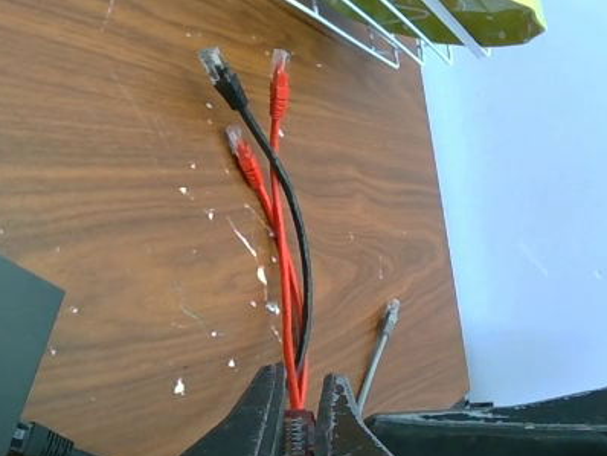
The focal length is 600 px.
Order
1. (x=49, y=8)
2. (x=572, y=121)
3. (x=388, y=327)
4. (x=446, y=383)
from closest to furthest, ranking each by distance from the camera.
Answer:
(x=49, y=8)
(x=388, y=327)
(x=446, y=383)
(x=572, y=121)

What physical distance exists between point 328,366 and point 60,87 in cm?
27.3

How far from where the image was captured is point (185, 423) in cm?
32.1

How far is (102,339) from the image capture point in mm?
287

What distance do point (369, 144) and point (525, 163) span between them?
0.278 m

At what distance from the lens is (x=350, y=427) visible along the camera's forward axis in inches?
3.91

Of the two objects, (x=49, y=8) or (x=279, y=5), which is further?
(x=279, y=5)

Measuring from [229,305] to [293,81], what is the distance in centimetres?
21.1

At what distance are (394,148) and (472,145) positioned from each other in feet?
0.642

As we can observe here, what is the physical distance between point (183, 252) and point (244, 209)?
7.0cm

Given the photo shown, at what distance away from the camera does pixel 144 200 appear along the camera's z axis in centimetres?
33.0

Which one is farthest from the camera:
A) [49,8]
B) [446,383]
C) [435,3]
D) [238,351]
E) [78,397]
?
[446,383]

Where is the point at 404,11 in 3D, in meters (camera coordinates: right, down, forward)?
(0.083, -0.175, 0.497)

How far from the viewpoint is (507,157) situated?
2.567 feet

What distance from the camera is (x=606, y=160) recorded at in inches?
28.35

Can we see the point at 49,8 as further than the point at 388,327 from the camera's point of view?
No

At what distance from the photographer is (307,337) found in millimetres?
420

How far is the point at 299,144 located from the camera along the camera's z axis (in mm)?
483

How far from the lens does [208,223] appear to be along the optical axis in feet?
1.212

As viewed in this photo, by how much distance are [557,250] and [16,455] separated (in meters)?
0.677

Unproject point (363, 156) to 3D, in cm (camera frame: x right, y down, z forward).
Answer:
(5.9, -6.9, 58.7)

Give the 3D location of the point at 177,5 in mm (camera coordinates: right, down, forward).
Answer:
(-77, -137, 387)

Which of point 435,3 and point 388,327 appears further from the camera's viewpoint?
point 388,327
